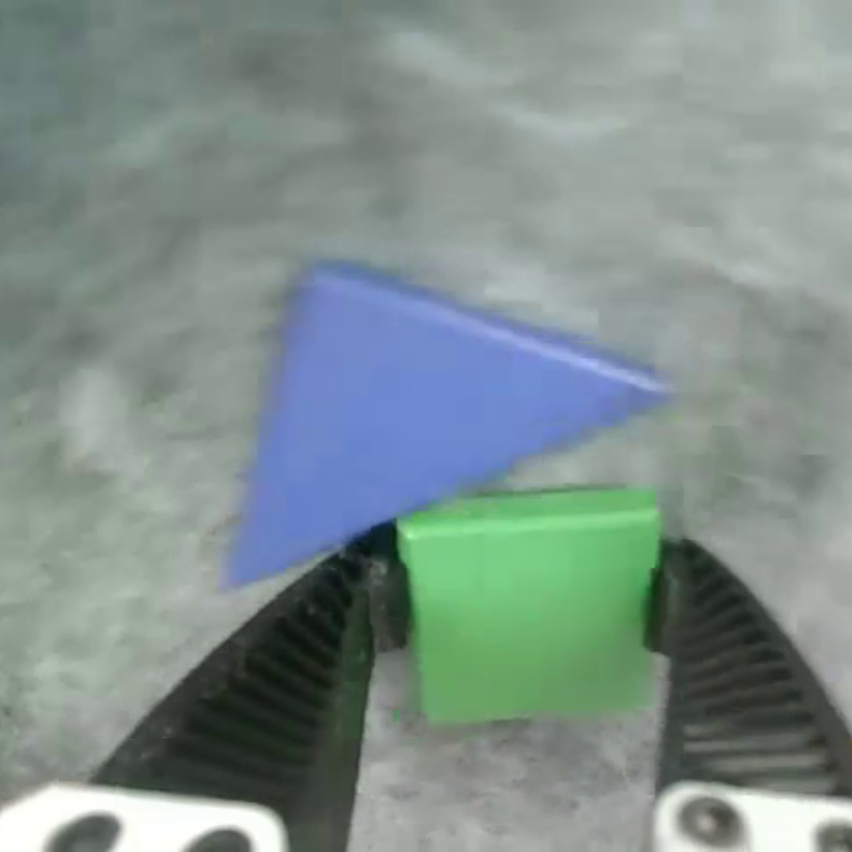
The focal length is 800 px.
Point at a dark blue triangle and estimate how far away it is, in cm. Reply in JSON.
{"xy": [407, 394], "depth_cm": 10.1}
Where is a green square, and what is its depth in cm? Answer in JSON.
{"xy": [529, 584], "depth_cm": 11.3}
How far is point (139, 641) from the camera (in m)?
0.123
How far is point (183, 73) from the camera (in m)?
0.089
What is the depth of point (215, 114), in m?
0.091
